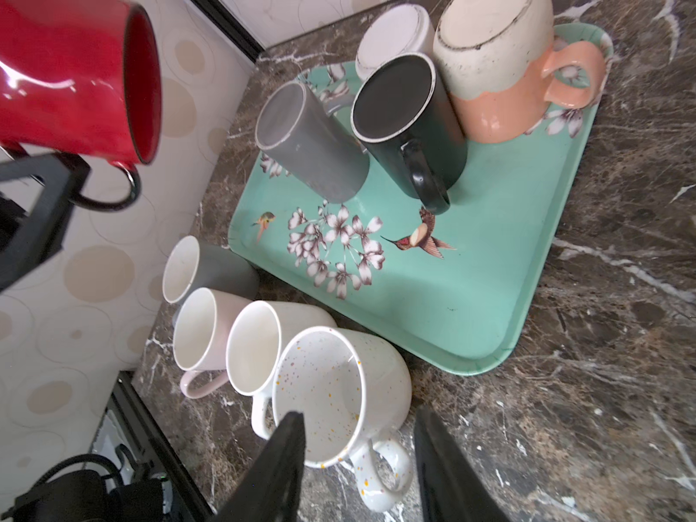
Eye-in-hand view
**A rope from the camera is just long enough to reach the white mug near (341, 381). Would it reach the red cup too?**
Yes.

**Would a gripper starting at the right edge of the image have more or less risk of hitting the red cup than one at the left edge?**
Less.

**To look directly at the red cup, should a person facing the camera head-on turn left or right?**
Right.

**Should a hand pushing the grey mug near (300, 136) toward the gripper rest on its left side, camera's view?**
Yes.

